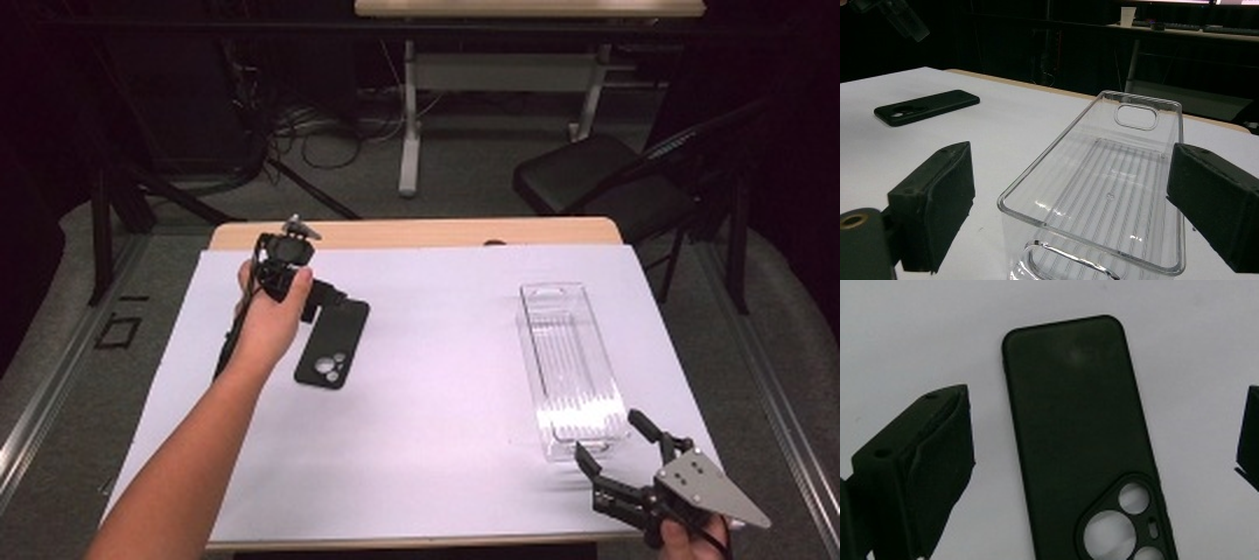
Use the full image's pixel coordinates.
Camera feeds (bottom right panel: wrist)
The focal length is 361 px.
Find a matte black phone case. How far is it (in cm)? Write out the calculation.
Position in the image: (1084, 456)
Edge pixels: (1023, 472), (1152, 449)
Size in the image = √((1152 - 1023)² + (472 - 449)²) = 131 px
True size ≈ 7.6 cm
Distance = focal length × true size / size in the image = 361 × 7.6 / 131 = 20.9 cm
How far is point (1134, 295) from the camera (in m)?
0.24
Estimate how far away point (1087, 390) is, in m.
0.22
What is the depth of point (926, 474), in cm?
7.4
